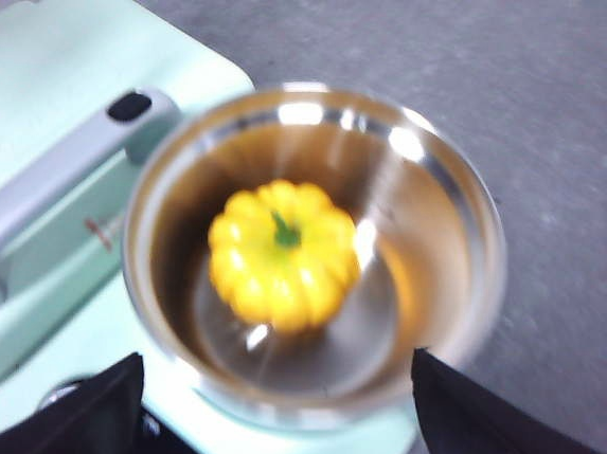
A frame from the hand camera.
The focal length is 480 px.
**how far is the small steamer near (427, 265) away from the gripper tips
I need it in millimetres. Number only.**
140

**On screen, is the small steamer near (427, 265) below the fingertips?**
no

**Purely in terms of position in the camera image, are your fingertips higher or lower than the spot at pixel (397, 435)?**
higher

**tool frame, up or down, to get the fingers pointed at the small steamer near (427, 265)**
down

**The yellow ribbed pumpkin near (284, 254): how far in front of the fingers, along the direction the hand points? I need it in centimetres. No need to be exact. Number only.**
11

